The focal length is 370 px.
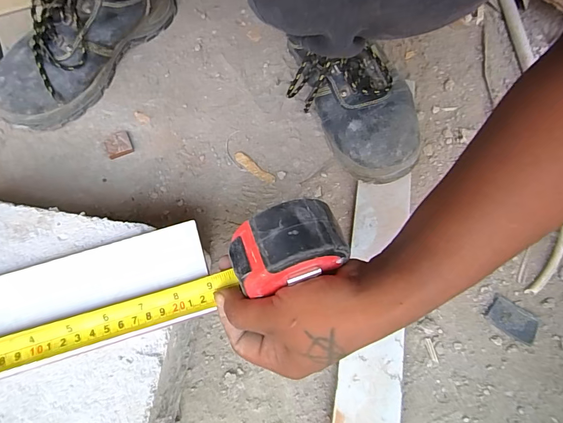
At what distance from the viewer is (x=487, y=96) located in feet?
1.659

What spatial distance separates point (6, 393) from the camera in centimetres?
26.1

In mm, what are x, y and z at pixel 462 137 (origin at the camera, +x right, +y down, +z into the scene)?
(232, -95, 473)

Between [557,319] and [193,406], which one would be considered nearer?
[193,406]

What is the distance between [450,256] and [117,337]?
23.5cm

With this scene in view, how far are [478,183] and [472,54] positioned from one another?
424 mm

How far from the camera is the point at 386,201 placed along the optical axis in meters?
0.419

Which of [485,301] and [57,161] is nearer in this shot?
[485,301]

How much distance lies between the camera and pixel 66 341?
259 millimetres

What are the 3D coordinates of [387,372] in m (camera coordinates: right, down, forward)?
(0.101, 0.152, 0.350)

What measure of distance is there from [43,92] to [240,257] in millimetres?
352

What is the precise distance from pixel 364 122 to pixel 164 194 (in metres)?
0.239

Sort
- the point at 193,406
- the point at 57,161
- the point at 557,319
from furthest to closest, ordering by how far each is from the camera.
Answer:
the point at 57,161 → the point at 557,319 → the point at 193,406

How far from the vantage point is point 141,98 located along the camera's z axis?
479 mm

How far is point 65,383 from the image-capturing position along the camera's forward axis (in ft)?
0.862

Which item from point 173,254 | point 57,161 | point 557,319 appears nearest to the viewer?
point 173,254

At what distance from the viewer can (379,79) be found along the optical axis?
417mm

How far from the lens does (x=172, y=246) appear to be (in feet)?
0.947

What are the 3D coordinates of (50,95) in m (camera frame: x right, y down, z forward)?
(-0.266, -0.134, 0.425)

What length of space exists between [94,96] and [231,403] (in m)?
0.400

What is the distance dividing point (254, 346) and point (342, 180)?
24.7cm

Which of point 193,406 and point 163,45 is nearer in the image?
point 193,406

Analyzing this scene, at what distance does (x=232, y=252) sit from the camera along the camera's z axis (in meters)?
0.232
